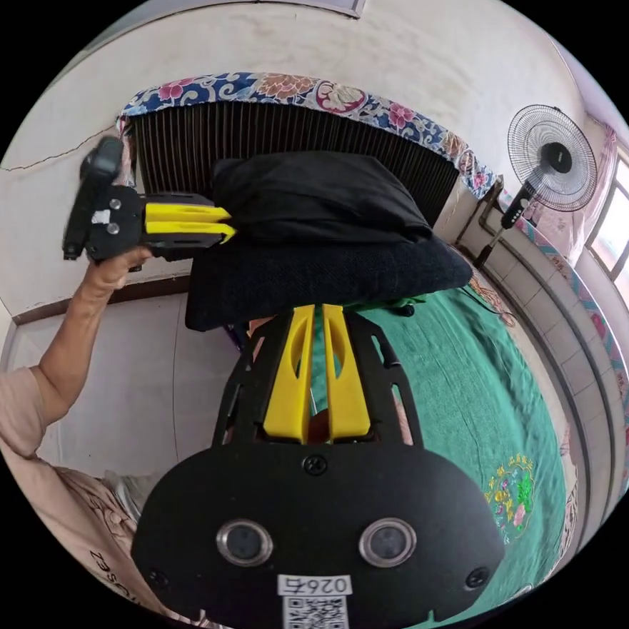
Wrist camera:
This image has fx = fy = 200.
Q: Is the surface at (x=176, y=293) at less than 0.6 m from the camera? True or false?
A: False
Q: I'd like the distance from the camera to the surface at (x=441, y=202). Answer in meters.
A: 0.93 m
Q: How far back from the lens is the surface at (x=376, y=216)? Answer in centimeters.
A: 37 cm
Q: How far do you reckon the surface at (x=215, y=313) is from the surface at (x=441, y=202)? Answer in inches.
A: 50 in
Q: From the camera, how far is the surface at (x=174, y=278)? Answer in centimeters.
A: 102 cm
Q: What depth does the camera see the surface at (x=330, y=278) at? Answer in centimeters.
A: 34 cm
